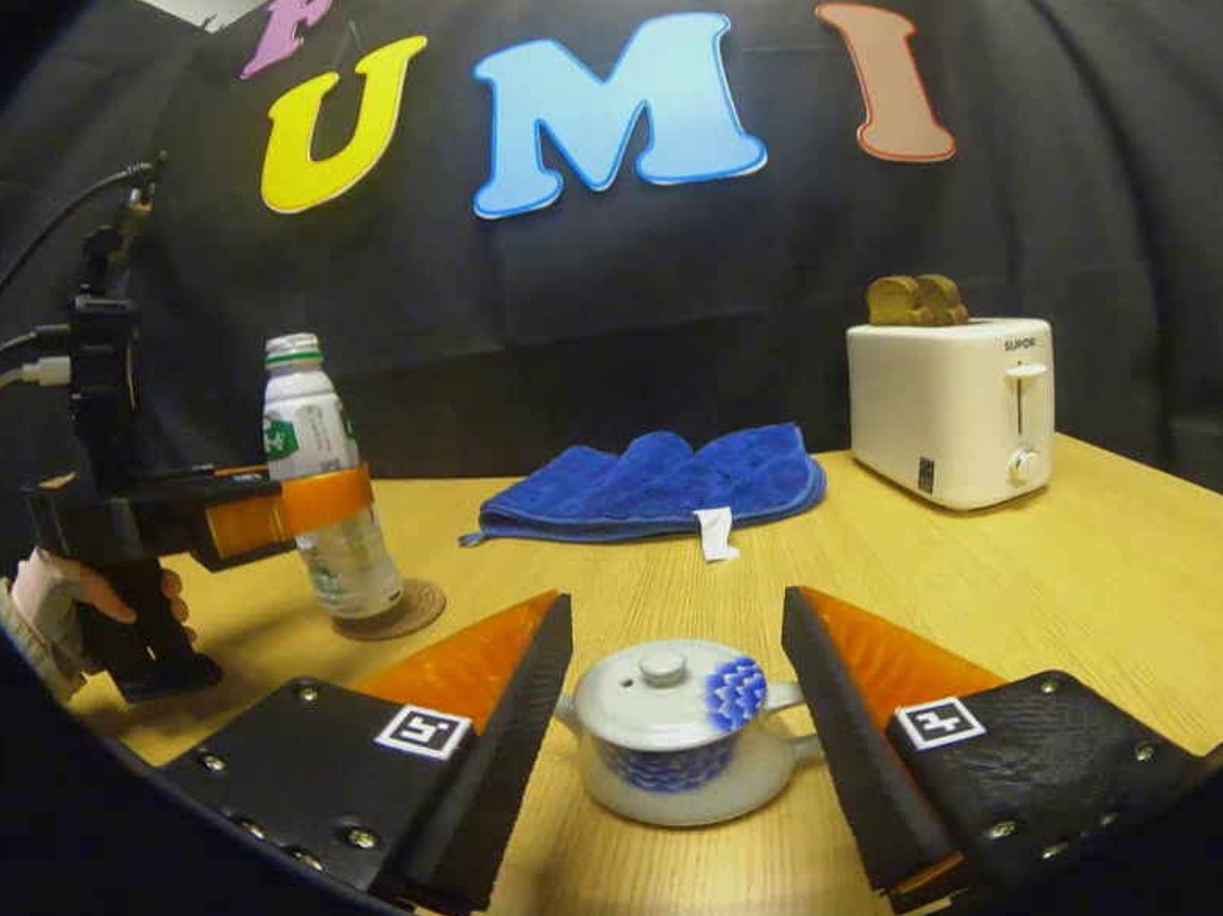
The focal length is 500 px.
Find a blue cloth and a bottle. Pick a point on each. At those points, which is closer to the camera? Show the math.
Blue cloth: pixel (596, 496), depth ≈ 40.0 cm
Bottle: pixel (304, 430), depth ≈ 21.3 cm
Comparison: 21.3 < 40.0
Closer to the camera: bottle
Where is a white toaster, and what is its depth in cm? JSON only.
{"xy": [950, 383], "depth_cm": 33.5}
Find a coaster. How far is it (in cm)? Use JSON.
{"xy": [423, 602], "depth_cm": 27.9}
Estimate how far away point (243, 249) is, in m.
0.648
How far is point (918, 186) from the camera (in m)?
0.589
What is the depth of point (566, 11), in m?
0.604
